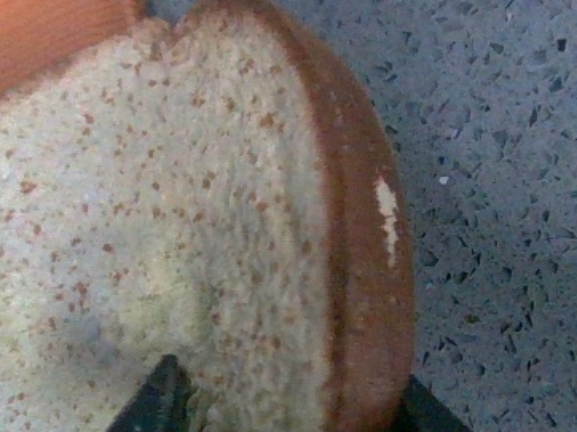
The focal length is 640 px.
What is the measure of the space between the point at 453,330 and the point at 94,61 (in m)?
0.086

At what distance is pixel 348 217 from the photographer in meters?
0.079

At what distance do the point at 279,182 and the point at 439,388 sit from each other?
0.057 meters

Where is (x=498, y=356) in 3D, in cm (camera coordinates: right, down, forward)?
(3.7, 2.5, 11.6)

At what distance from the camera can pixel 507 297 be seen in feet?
0.386

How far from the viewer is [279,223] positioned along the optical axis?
0.086 meters

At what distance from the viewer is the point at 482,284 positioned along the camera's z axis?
0.120 meters

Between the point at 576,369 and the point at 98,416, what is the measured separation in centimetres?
8.3

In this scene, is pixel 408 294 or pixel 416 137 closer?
pixel 408 294

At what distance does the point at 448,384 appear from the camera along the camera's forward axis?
0.119m

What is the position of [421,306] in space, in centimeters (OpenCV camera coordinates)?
(2.5, 1.7, 12.3)

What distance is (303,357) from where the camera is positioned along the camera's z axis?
3.16 inches

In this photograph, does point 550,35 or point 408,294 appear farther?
point 550,35

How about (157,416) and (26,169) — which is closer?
(157,416)

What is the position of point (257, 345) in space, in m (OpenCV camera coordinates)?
(-0.004, 0.018, 0.087)

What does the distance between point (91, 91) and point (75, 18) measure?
6.4cm

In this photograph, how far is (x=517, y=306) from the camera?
11.7cm

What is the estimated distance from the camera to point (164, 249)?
4.15 inches

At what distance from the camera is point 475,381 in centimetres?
11.7

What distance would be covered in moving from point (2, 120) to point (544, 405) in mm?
125

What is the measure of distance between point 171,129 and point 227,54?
1.7 centimetres
